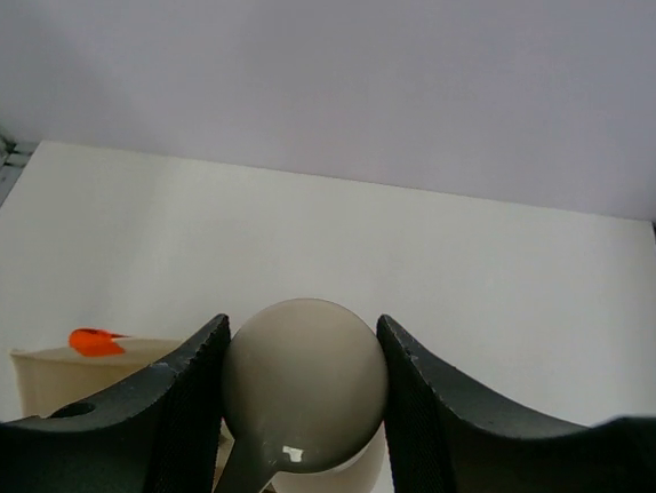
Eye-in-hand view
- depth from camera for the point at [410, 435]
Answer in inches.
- 4.0 in
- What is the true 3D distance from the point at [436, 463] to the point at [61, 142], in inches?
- 37.9 in
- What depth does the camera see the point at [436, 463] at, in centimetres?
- 8.1 cm
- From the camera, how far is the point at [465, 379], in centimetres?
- 9.2 cm
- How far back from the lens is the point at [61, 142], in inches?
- 33.3 in
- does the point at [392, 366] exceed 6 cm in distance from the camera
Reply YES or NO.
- YES
